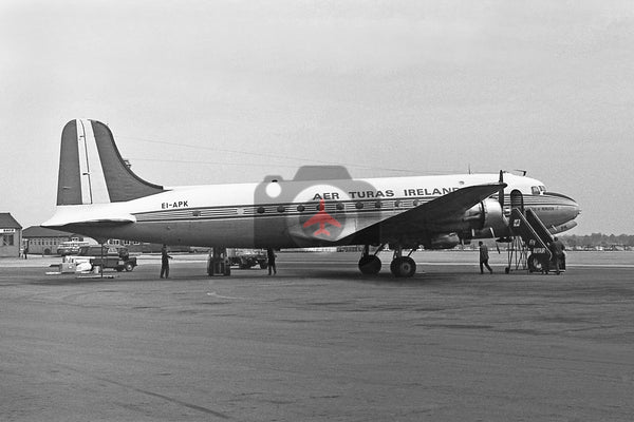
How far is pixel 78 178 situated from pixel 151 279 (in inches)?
222

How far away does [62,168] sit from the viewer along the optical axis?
109ft

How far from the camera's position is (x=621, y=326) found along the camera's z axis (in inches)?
543

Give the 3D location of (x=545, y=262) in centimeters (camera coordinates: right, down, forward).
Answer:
(1042, 233, 3531)

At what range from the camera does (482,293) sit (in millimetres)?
22703

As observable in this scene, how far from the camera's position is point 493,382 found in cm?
862

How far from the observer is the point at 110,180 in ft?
110

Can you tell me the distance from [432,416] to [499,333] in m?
6.25

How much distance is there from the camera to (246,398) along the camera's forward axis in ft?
26.0

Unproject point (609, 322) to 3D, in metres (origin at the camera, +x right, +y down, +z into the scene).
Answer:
(5.47, 2.09, 14.51)

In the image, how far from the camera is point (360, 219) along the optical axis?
3394 centimetres

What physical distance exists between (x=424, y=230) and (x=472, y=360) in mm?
21949

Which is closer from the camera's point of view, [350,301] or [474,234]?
[350,301]

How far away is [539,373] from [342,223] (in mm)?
24825

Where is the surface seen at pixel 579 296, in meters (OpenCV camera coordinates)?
(7.05, 2.31, 20.81)

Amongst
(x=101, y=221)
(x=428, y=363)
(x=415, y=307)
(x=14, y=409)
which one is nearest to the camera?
(x=14, y=409)

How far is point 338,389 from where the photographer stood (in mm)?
8328

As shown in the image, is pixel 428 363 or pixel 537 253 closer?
pixel 428 363

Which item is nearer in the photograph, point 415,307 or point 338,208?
point 415,307

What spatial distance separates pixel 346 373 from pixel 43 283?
25.5 metres

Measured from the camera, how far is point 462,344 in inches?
463

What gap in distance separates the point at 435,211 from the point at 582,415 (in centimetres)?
2393

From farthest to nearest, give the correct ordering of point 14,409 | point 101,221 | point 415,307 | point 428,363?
point 101,221, point 415,307, point 428,363, point 14,409
